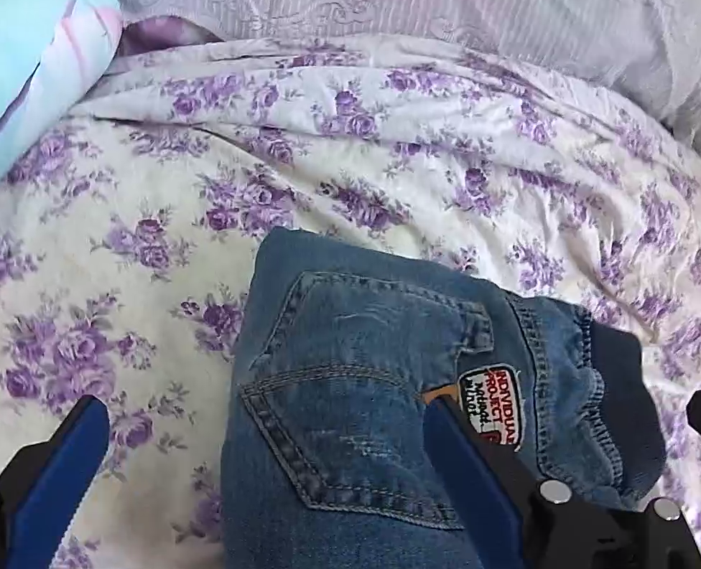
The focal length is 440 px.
**Which is nearer in depth, the spot at (133, 85) or the cream bedspread at (140, 316)?**
The cream bedspread at (140, 316).

**Looking at this photo, what's the depth of the blue denim pants at (341, 445), in cm? A rough figure will do.**
15 centimetres.

**What's the depth of the spot at (274, 306) in this frame, in cm? A rough figure will do.**
19 centimetres.

**The spot at (624, 128) vs the spot at (317, 108): is the first one nearer the camera? (Y/N)**
N.

